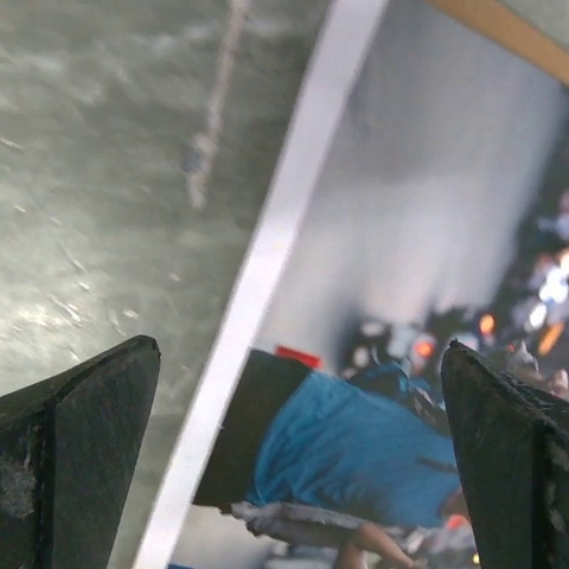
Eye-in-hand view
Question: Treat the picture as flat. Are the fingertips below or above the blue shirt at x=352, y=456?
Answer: Above

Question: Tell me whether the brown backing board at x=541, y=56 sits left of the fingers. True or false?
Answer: False

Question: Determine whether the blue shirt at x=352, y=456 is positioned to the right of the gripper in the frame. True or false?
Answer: True

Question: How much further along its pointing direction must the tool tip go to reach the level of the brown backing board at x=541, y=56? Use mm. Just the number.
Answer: 121

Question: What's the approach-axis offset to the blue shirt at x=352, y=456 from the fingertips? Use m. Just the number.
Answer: 0.017

